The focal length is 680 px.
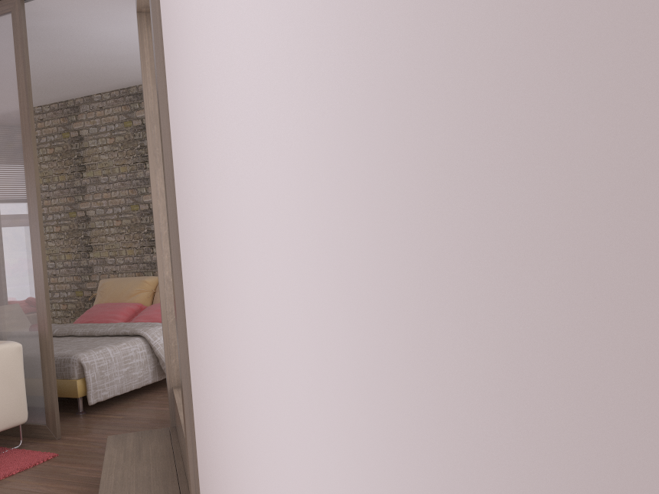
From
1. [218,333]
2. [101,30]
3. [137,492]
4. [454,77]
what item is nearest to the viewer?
[454,77]

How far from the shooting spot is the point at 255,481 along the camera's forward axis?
38.0 inches

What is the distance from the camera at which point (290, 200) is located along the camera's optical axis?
1.98 ft

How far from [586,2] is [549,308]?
0.10m

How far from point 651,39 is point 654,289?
0.22 ft

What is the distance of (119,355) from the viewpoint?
229 inches

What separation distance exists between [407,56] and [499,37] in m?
0.09

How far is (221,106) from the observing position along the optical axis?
0.99m

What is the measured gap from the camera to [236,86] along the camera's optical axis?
2.75 feet

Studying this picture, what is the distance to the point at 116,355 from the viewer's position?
5.79 meters

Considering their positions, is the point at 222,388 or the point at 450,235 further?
the point at 222,388

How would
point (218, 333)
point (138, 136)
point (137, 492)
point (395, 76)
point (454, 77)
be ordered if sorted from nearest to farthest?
point (454, 77) < point (395, 76) < point (218, 333) < point (137, 492) < point (138, 136)

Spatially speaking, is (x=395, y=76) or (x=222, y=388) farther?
(x=222, y=388)

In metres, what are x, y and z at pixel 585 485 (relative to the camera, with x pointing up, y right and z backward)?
(-0.08, 0.08, -0.22)

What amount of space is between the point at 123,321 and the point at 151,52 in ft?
13.1

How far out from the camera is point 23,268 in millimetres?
4917

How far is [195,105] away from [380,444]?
1064mm

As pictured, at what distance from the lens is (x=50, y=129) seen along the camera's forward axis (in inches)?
335

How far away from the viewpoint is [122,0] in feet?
16.8

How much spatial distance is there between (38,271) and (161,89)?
3.12 metres

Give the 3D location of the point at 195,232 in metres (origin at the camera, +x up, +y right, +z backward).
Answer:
(0.03, -0.32, -1.60)

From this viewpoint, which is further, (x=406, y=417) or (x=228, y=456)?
(x=228, y=456)

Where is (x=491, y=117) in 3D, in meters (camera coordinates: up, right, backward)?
(0.05, 0.06, -0.26)
